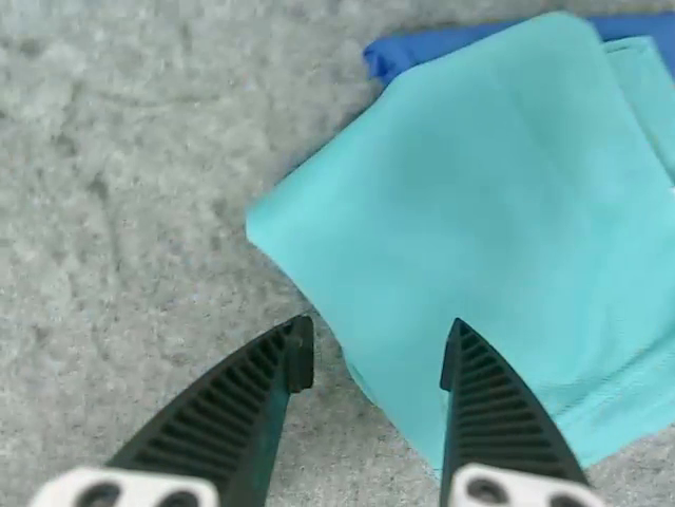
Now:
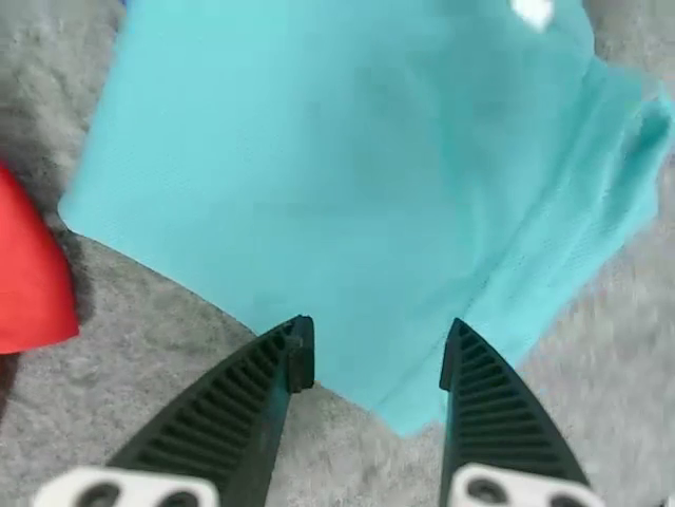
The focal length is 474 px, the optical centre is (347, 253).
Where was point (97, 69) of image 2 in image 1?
[299, 100]
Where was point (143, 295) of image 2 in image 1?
[259, 301]
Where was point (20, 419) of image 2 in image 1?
[95, 376]
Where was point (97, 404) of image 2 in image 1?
[175, 383]
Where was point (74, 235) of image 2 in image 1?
[219, 230]
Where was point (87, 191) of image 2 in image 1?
[280, 213]
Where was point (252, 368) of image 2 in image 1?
on the gripper
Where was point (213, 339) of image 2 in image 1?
hidden
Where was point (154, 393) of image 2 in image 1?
hidden
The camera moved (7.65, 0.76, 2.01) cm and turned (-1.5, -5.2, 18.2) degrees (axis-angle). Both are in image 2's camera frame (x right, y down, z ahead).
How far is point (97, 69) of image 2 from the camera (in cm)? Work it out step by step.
In image 1: (299, 100)
Lens distortion: small
Corrected for the turn = (299, 100) rotated by (1.5, 5.2, -18.2) degrees = (294, 104)
Parallax in x = 294 - 97 = 197 px
Pixels from centre = 294 - 347 = -53 px
Depth = (focal length * move right - pixels from centre * move ahead) / parallax = (474 * 7.65 - (-53) * 2.01) / 197 = (3626.1 - (-106.53)) / 197 = 3732.63 / 197 = 18.9 cm
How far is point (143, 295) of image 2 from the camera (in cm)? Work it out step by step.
In image 1: (259, 301)
Lens distortion: small
Corrected for the turn = (259, 301) rotated by (1.5, 5.2, -18.2) degrees = (319, 306)
Parallax in x = 319 - 143 = 176 px
Pixels from centre = 319 - 347 = -28 px
Depth = (focal length * move right - pixels from centre * move ahead) / parallax = (474 * 7.65 - (-28) * 2.01) / 176 = (3626.1 - (-56.28)) / 176 = 3682.38 / 176 = 20.9 cm
